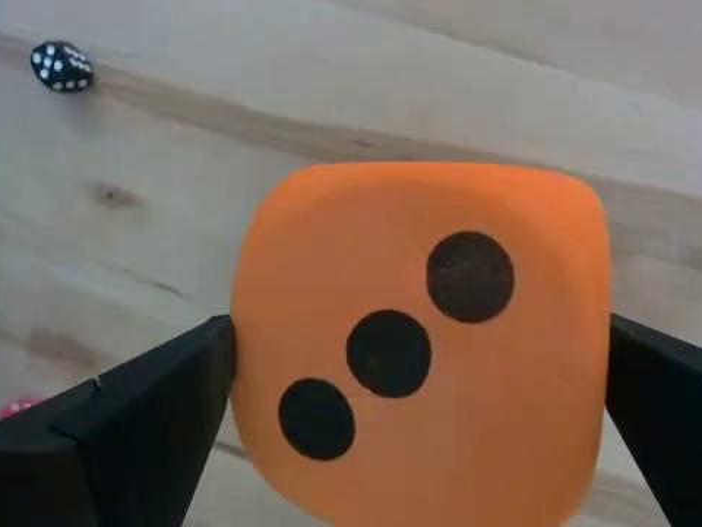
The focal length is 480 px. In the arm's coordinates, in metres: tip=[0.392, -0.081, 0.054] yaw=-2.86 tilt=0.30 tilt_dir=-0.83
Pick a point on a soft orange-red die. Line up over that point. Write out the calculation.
Soft orange-red die: pixel (421, 290)
Where the gripper would land: (426, 341)
Offset right in the picture: about 0.000 m
Offset up in the picture: about 0.014 m
Picture right, in the arm's axes = (cos(yaw), sin(yaw)) = (cos(-2.86), sin(-2.86)) = (-0.961, -0.278)
Picture up, in the arm's axes = (-sin(yaw), cos(yaw)) = (0.278, -0.961)
Move = offset right * picture right + offset up * picture up = 0.000 * (-0.961, -0.278) + 0.014 * (0.278, -0.961) = (0.004, -0.013) m
Goal = tip + move = (0.392, -0.081) + (0.004, -0.013) = (0.396, -0.094) m
Length of the move = sqrt(0.004^2 + (-0.013)^2) = 0.014 m
Lined up before the move (within 0.02 m)? 0.014 < 0.02, so yes
